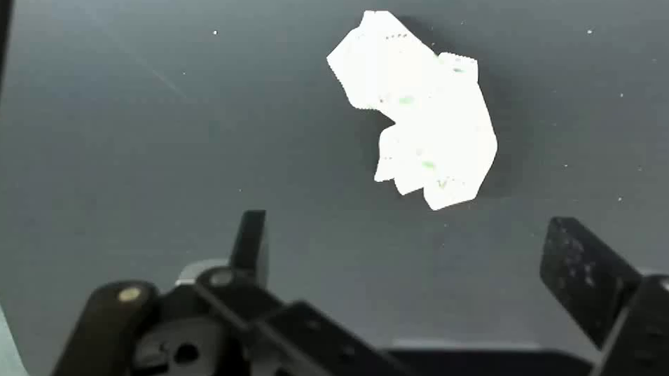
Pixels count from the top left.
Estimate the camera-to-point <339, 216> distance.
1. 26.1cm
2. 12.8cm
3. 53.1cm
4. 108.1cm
3

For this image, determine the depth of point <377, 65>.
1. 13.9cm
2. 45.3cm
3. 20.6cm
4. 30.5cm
2

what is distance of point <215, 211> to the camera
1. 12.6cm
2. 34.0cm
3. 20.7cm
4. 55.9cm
4

